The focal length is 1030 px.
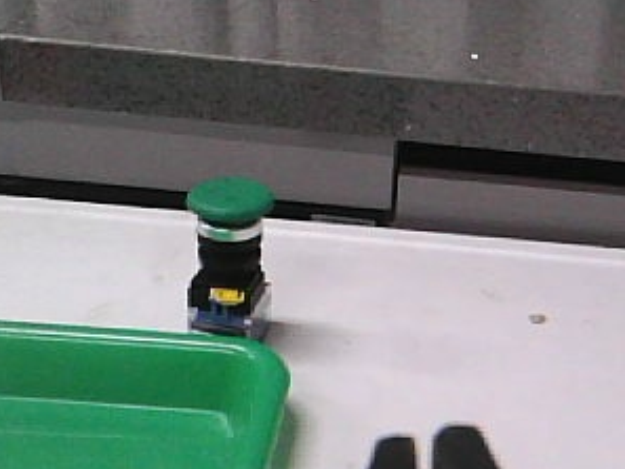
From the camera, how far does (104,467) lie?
42.5cm

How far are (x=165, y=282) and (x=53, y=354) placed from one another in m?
0.11

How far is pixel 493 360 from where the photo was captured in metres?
0.50

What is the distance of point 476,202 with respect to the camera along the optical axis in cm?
61.4

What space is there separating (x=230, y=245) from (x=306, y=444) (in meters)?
0.10

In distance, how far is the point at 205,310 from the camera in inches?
19.18

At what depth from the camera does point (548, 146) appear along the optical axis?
0.58 meters

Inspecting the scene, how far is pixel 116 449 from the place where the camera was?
1.430 feet

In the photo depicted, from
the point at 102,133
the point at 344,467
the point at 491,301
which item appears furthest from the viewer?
the point at 102,133

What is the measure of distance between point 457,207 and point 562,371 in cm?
15.7

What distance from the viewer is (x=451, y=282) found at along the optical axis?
568 millimetres

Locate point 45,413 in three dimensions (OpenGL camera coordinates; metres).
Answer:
(-0.112, -0.076, -0.458)

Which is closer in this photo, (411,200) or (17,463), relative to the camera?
(17,463)

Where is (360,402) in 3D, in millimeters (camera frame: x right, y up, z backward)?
(22, -76, -465)

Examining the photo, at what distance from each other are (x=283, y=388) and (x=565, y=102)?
0.25 metres

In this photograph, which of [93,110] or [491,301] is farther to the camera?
[93,110]

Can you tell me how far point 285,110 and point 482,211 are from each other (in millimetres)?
133

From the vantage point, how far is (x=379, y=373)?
48.6 cm

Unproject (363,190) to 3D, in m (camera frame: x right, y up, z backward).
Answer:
(0.030, 0.027, -0.620)

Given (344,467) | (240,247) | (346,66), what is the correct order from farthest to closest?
(346,66), (240,247), (344,467)

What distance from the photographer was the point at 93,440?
44.0cm

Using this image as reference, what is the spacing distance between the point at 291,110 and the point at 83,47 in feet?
0.40
